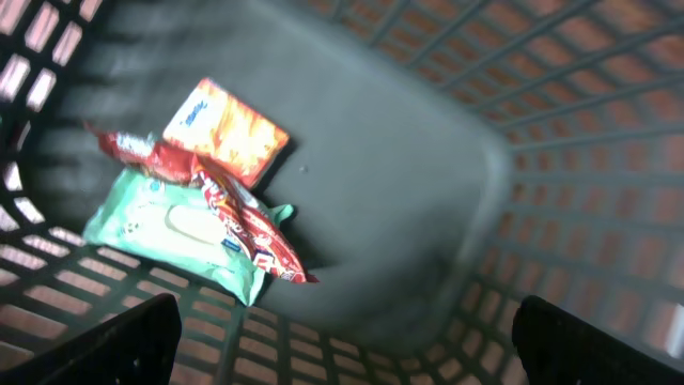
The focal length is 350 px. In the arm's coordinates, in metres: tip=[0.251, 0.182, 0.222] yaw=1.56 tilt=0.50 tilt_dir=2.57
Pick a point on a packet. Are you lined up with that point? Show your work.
Packet: pixel (217, 127)
Going straight down, the gripper lands at: (282, 236)
Offset right in the image ≈ -0.043 m
Offset up in the image ≈ 0.075 m
Image right, in the arm's axes = (cos(yaw), sin(yaw)) = (cos(1.56), sin(1.56)) = (0.011, 1.000)
Image up, in the arm's axes = (-sin(yaw), cos(yaw)) = (-1.000, 0.011)
Move = offset right × image right + offset up × image up = -0.043 × (0.011, 1.000) + 0.075 × (-1.000, 0.011) = (-0.075, -0.042) m
Goal = tip + move = (0.251, 0.182) + (-0.075, -0.042) = (0.176, 0.140) m
Distance to move = √((-0.075)² + (-0.042)²) = 0.086 m
Lined up (within 0.02 m)? 0.086 ≥ 0.02, so no
